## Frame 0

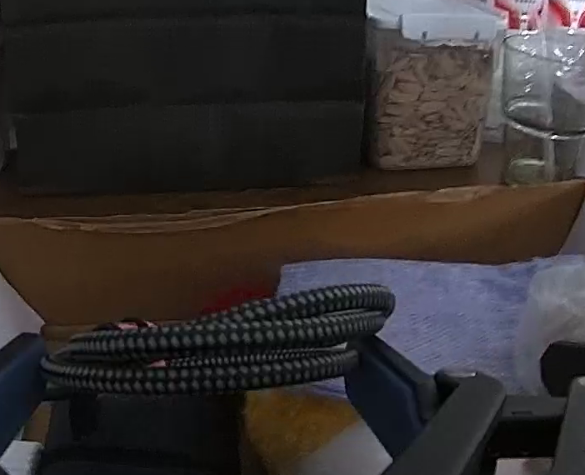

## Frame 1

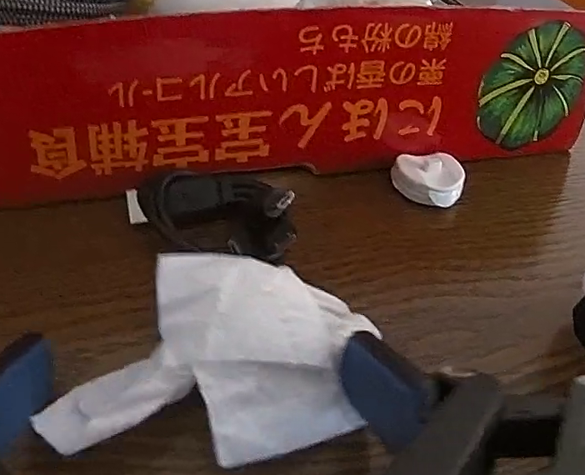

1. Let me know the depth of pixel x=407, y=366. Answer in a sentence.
It's roughly 122 mm from the lens.
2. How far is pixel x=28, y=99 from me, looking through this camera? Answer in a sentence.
It's 184 mm away.
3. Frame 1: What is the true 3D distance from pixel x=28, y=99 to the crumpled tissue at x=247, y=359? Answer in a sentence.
They're about 112 mm apart.
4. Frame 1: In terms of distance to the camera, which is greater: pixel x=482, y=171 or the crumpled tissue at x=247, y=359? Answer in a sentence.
Pixel x=482, y=171 is more distant.
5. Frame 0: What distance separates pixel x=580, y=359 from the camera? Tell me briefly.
174 mm, roughly.
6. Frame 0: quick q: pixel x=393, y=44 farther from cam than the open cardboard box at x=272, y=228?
Yes.
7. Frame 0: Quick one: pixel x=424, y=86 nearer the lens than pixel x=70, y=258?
No.
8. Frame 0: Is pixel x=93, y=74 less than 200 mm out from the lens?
No.
